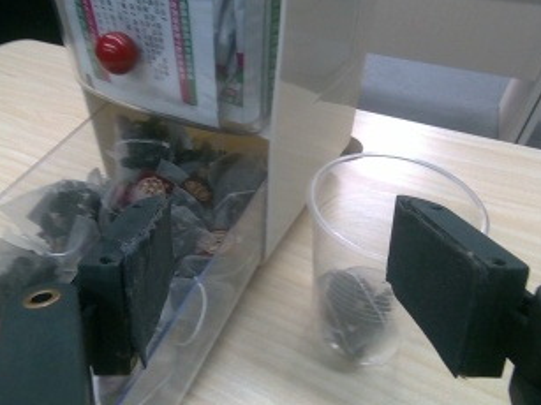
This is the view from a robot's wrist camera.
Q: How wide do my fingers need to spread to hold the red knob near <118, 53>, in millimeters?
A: 17 millimeters
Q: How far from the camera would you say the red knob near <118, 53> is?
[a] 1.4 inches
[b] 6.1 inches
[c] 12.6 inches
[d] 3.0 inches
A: [b]
